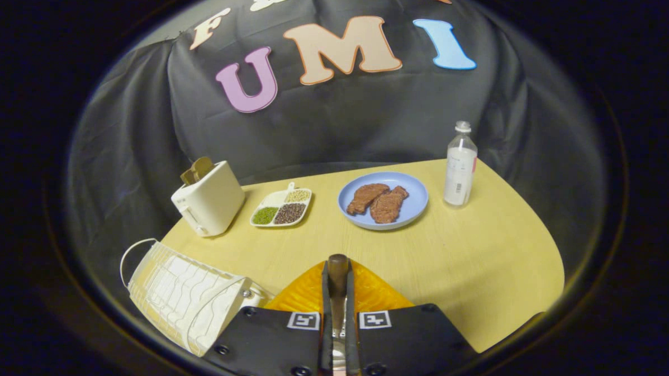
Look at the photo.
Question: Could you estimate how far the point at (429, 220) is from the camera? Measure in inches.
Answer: 12.2 inches

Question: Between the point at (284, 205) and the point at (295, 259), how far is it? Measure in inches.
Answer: 7.2 inches

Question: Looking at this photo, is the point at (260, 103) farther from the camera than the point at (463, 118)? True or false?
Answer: true

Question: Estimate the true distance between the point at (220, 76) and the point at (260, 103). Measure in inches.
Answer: 11.9 inches

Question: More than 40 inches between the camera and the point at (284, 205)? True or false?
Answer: false

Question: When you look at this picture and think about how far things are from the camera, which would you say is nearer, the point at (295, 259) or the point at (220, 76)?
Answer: the point at (295, 259)

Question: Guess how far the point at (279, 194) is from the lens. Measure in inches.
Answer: 20.4 inches

